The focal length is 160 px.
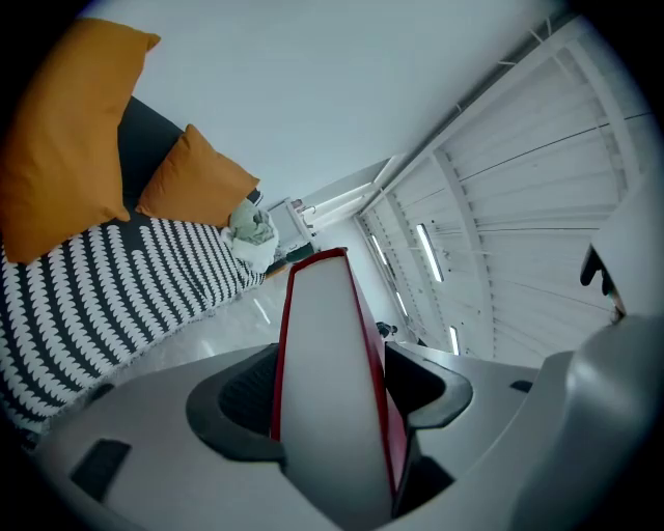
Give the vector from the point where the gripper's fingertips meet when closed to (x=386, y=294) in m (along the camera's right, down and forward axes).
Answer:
(1.954, 0.892, 5.394)

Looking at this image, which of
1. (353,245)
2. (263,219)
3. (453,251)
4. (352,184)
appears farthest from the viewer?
(353,245)

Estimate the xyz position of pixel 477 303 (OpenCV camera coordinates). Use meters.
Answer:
(2.636, 0.641, 2.213)

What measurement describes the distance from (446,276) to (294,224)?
3192 millimetres

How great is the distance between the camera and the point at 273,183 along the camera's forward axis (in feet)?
3.885

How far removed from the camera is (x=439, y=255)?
2.866 meters

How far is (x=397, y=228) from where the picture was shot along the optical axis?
13.202 feet

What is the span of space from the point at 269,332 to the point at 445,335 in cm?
485.5

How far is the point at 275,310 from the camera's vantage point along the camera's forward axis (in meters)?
1.846

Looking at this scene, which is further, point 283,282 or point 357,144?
point 283,282

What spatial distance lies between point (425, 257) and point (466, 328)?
6.261 feet

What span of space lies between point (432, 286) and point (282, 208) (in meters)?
3.960

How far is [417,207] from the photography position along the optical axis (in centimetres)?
283.5

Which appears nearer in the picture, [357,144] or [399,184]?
[357,144]

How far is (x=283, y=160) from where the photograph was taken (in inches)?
38.15

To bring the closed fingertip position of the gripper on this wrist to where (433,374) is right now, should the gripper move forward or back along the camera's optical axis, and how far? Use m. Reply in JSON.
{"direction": "back", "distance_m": 0.048}

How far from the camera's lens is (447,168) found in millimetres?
1574

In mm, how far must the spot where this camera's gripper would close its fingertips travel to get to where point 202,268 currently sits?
774

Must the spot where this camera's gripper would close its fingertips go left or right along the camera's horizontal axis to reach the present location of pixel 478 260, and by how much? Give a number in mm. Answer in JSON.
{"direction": "right", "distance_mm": 2068}

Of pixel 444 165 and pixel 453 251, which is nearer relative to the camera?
pixel 444 165

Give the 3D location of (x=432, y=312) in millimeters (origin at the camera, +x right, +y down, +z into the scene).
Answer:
(2766, 1242, 3854)

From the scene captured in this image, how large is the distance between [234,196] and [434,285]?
4.347 m

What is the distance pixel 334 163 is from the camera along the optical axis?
4.550 feet

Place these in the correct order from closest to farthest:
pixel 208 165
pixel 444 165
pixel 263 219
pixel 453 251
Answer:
pixel 208 165 < pixel 263 219 < pixel 444 165 < pixel 453 251

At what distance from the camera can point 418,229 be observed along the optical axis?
258.8cm

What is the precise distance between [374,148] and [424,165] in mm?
1277

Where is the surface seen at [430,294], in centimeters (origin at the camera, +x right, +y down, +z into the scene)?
(258.3, 68.8, 374.6)
